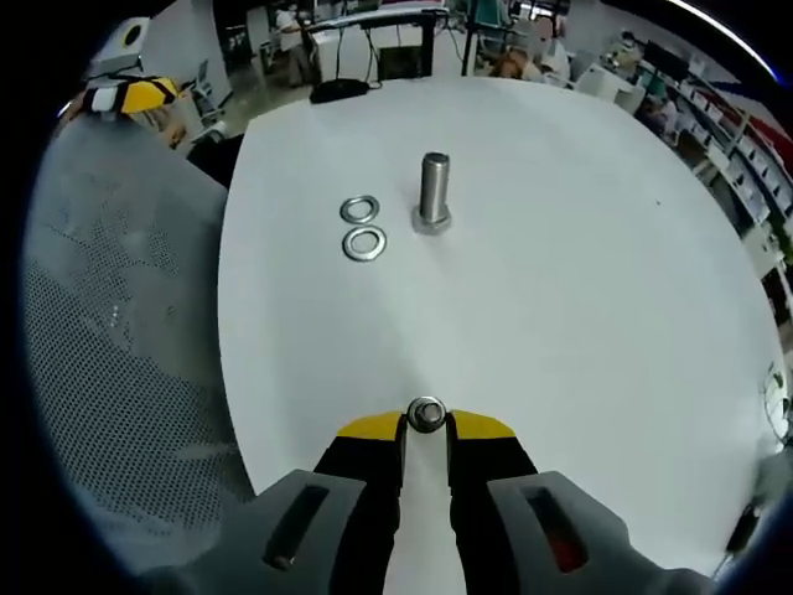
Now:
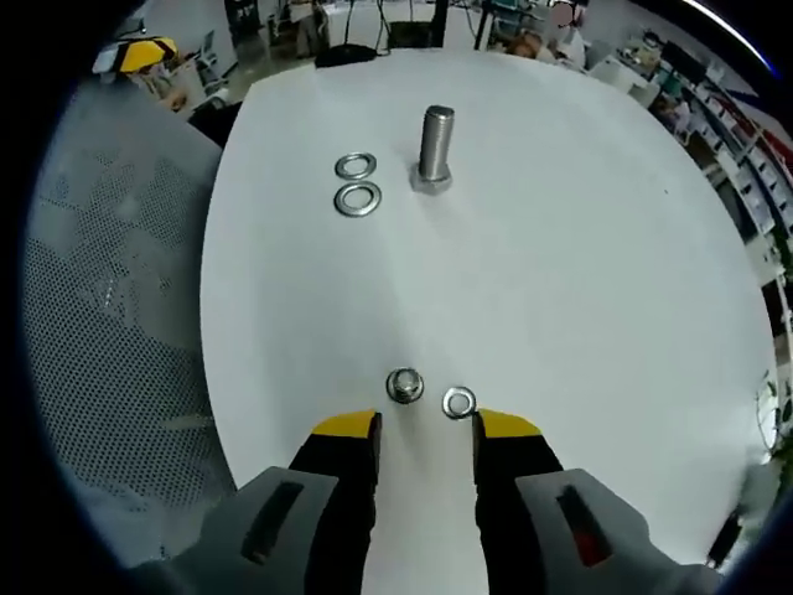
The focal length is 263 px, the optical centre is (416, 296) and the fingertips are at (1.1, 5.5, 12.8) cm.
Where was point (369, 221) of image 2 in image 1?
[377, 263]
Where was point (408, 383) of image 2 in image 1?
[433, 415]
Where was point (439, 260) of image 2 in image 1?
[444, 298]
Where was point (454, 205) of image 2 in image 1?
[455, 240]
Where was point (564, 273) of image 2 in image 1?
[562, 298]
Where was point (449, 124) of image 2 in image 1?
[445, 170]
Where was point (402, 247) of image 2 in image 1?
[409, 287]
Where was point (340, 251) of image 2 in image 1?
[351, 293]
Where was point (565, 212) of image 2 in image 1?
[561, 238]
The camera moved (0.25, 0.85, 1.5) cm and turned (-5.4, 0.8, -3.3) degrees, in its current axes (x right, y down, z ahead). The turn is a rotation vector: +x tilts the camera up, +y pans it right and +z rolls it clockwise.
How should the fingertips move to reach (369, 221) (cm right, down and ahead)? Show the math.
Match in image 1: (377, 263)
Lens distortion: too large to triangulate
Estimated depth ~ 17.7 cm
Right of the camera ~ -3.3 cm
Down from the camera ~ -5.2 cm
Offset = (right, down, depth) - fingertips = (-3.3, -5.2, 17.7) - (1.1, 5.5, 12.8) = (-4.4, -10.7, 4.9) cm
Between the fingers? no
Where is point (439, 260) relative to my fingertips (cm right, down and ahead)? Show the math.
Match in image 1: (444, 298)
Lens distortion: small
Without the rotation = (444, 298) rotated by (5.4, -0.8, 3.3) degrees = (441, 275)
Shift in y = 275 - 260 = 15 px
Pixels from centre = 275 - 296 = -21 px
Depth = (focal length * move down - pixels from centre * move ahead) / shift = (263 * 0.85 - (-21) * 1.5) / 15 = (223.55 - (-31.5)) / 15 = 255.05 / 15 = 17.0 cm
Right of the camera = (x - centre x) * depth / focal length = (439 - 416) * 17.0 / 263 = 1.5 cm
Down from the camera = (y - centre y) * depth / focal length = (260 - 296) * 17.0 / 263 = -2.3 cm
Offset = (right, down, depth) - fingertips = (1.5, -2.3, 17.0) - (1.1, 5.5, 12.8) = (0.4, -7.8, 4.2) cm
Between the fingers? no
